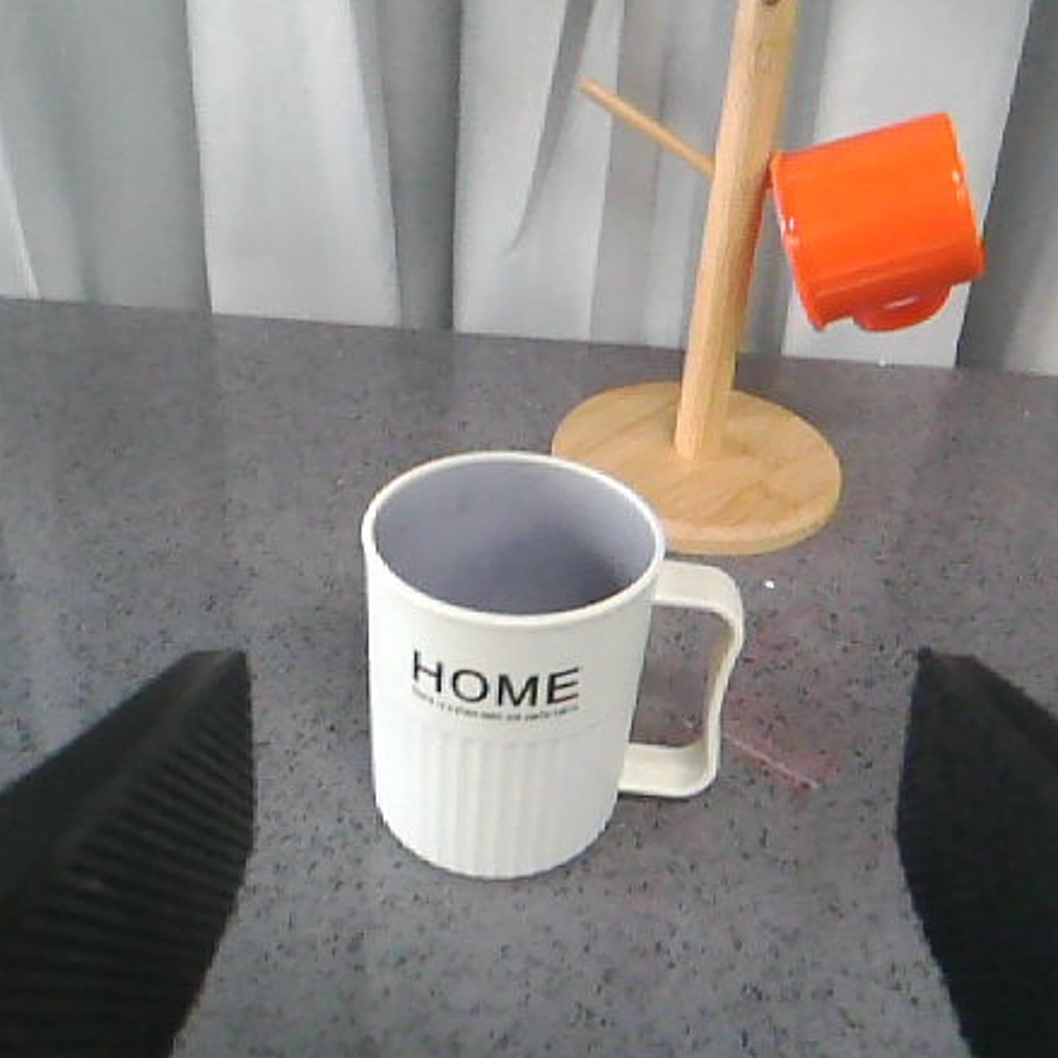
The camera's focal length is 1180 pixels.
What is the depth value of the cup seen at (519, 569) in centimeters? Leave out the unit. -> 37.7
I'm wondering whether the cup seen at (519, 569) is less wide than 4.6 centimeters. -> No
